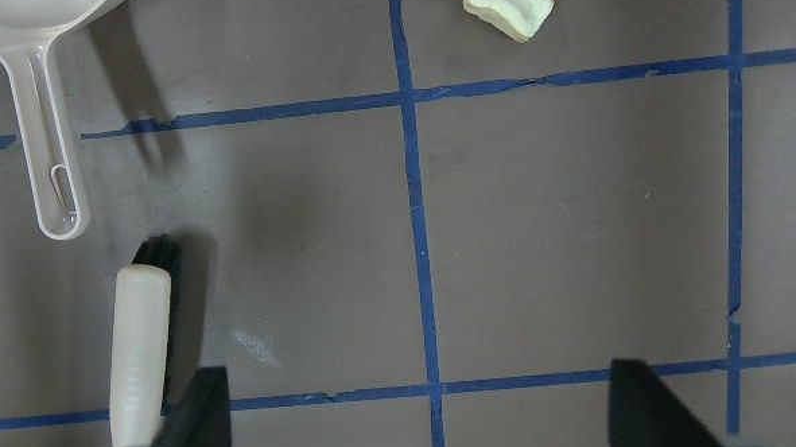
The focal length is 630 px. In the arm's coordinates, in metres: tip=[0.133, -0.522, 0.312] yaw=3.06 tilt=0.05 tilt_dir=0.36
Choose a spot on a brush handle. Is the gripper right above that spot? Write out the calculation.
Brush handle: at (142, 310)
Going straight down, the gripper lands at: (401, 174)
Error right in the picture ≈ -0.185 m
Error up in the picture ≈ -0.085 m
Picture right, in the arm's axes = (cos(yaw), sin(yaw)) = (cos(3.06), sin(3.06)) = (-0.997, 0.082)
Picture up, in the arm's axes = (-sin(yaw), cos(yaw)) = (-0.082, -0.997)
Move = error right × picture right + error up × picture up = -0.185 × (-0.997, 0.082) + (-0.085) × (-0.082, -0.997) = (0.191, 0.070) m
Goal = tip + move = (0.133, -0.522) + (0.191, 0.070) = (0.324, -0.452) m
Length of the move = √(0.191² + 0.070²) = 0.203 m
Lined up (within 0.02 m)? 0.203 ≥ 0.02, so no
